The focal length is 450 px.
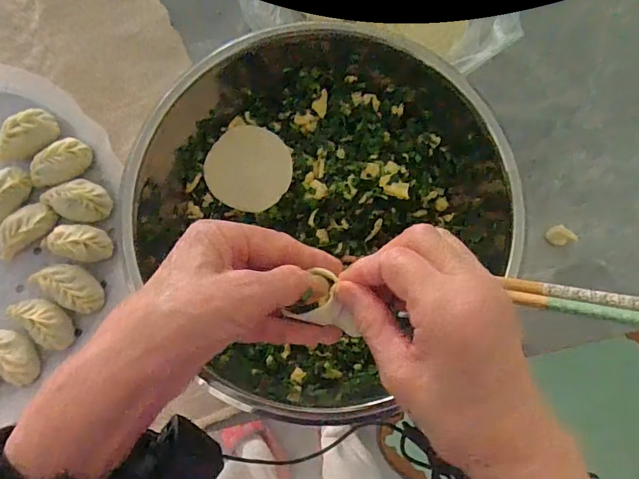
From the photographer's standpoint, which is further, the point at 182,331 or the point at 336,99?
the point at 336,99

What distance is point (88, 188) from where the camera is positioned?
35.0cm

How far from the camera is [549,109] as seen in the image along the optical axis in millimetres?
396

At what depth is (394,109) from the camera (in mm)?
345

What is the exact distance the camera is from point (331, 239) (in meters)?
0.345

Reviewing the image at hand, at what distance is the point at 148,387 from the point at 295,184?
0.652 feet

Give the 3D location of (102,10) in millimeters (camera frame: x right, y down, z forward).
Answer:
(-185, -196, 386)

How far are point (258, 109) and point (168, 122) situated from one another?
0.258ft

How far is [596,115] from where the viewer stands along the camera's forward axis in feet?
1.305

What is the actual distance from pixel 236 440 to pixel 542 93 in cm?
92.8

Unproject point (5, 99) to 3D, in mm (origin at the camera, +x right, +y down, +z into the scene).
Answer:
(-263, -117, 378)

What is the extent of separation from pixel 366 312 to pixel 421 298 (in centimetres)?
3.7

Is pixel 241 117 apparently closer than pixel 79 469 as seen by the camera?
No

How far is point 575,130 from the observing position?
0.394 meters

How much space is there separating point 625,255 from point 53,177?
466 mm

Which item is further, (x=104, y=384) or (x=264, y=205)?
(x=264, y=205)

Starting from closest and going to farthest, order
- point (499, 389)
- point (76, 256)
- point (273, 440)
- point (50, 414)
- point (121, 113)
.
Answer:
point (50, 414), point (499, 389), point (76, 256), point (121, 113), point (273, 440)

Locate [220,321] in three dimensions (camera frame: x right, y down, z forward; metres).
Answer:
(-0.041, 0.034, 0.186)

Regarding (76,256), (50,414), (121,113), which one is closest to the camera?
(50,414)

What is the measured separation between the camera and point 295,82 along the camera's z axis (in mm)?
337

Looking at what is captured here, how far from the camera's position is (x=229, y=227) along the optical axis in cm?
21.9

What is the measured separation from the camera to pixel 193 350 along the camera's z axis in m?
0.182

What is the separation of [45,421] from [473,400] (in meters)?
0.164
